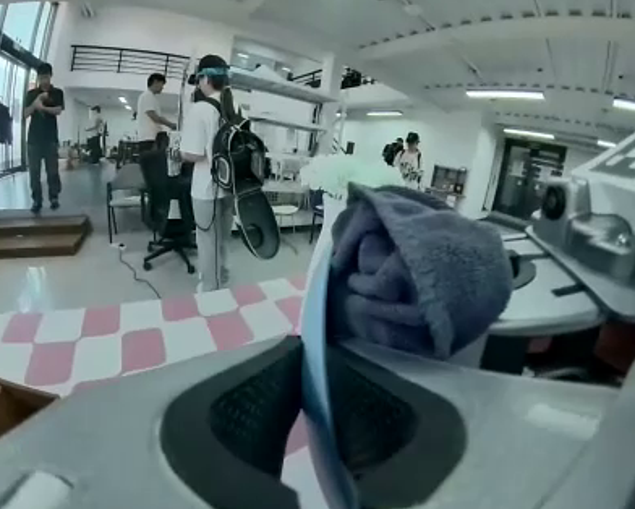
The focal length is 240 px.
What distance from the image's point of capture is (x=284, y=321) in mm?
432

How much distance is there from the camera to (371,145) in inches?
192.58

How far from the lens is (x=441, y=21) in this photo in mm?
1864

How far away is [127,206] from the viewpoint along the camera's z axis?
77.59 inches

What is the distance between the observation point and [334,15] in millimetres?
2110

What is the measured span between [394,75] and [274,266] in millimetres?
3839

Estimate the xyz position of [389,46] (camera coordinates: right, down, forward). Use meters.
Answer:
(1.047, -2.848, 2.602)

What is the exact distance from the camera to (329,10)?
2.01 meters

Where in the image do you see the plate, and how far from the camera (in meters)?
(316,363), 0.100 meters

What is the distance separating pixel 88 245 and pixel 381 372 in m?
2.96

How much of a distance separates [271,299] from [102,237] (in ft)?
8.96

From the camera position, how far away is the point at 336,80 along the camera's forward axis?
3002mm

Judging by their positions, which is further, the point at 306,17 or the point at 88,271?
the point at 306,17

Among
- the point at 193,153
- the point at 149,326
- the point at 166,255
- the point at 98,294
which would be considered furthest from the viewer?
the point at 166,255

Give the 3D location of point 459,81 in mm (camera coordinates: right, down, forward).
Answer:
(2579, -2968, 3353)

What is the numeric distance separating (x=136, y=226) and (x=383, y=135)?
479.4 cm

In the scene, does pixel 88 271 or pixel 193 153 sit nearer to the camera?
pixel 193 153

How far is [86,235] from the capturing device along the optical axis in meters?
2.06
